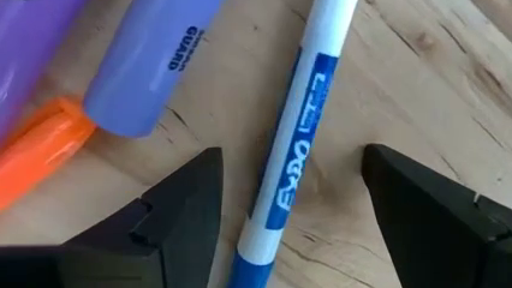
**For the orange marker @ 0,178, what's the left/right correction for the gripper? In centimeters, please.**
Best guess: 7.3 cm to the left.

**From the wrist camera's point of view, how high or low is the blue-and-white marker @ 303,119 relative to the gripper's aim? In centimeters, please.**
Jog 2.0 cm up.

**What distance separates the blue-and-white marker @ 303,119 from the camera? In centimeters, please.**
8.8 cm from the camera.

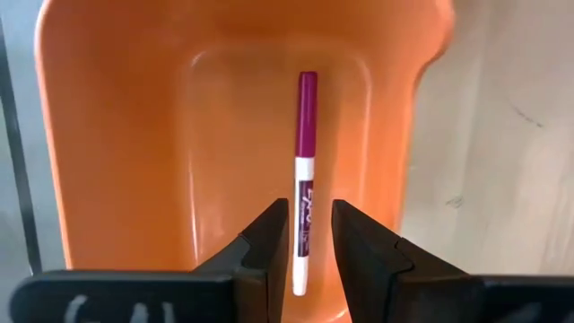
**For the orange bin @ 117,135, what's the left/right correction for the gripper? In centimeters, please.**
Best guess: 9.3 cm to the left.

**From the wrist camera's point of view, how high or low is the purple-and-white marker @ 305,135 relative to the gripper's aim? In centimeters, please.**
Jog 1.6 cm up.

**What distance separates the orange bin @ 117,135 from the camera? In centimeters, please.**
13.8 cm from the camera.

